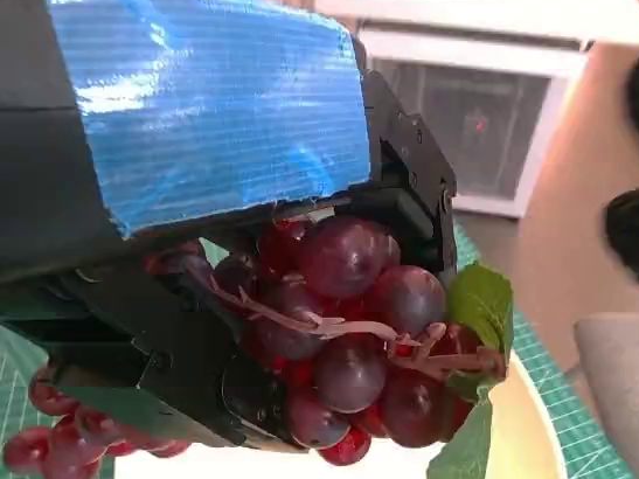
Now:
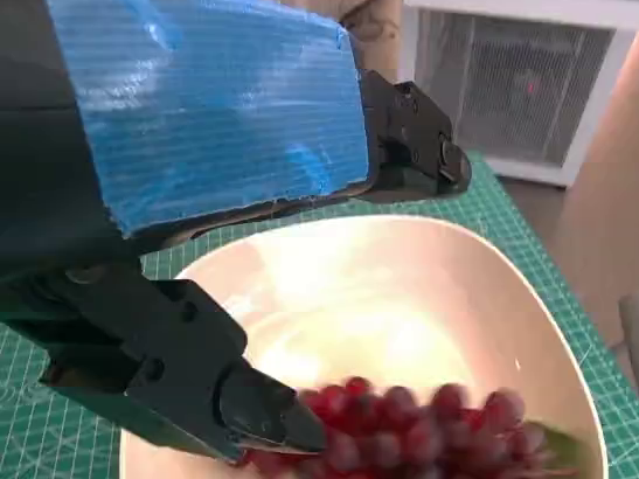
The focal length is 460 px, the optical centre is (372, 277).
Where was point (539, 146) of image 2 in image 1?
[490, 181]
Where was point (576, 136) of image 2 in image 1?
[524, 170]
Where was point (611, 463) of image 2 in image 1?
[570, 478]
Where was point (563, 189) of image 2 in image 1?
[516, 221]
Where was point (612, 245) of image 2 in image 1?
[564, 272]
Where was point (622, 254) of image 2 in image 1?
[573, 279]
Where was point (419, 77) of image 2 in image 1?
hidden
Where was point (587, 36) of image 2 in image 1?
[526, 80]
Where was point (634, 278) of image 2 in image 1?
[587, 302]
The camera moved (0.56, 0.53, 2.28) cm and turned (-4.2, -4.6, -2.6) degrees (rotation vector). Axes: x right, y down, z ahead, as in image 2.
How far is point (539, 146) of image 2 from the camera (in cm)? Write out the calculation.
Same point in image 1: (490, 181)
Lens distortion: small
Corrected for the turn = (490, 181) rotated by (4.2, 4.6, 2.6) degrees = (538, 149)
Shift in y = 149 - 146 = 3 px, too small to triangulate
Estimated depth ≈ 155.9 cm
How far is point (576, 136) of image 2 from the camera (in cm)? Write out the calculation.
Same point in image 1: (524, 170)
Lens distortion: small
Corrected for the turn = (524, 170) rotated by (4.2, 4.6, 2.6) degrees = (576, 138)
Shift in y = 138 - 136 = 2 px, too small to triangulate
Estimated depth ≈ 148.8 cm
